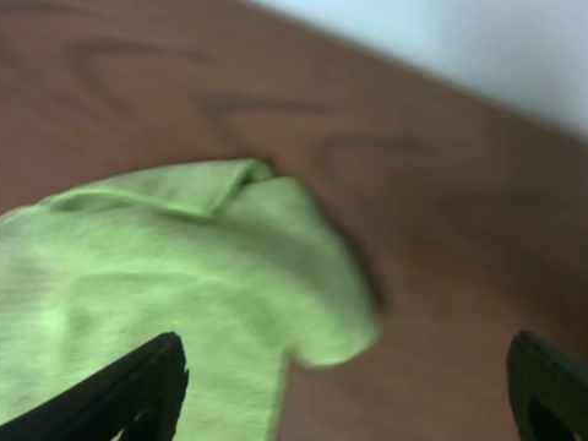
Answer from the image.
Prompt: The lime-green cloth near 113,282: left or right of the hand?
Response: left

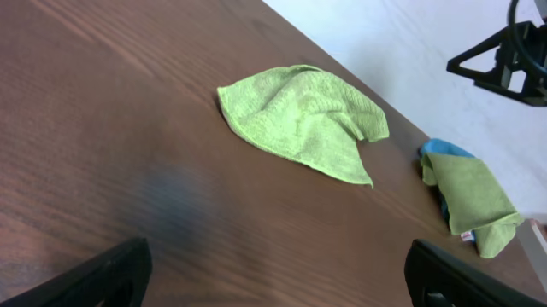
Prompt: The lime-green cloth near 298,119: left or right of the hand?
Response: right

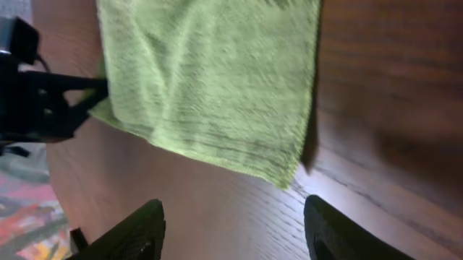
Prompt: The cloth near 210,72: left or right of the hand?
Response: left

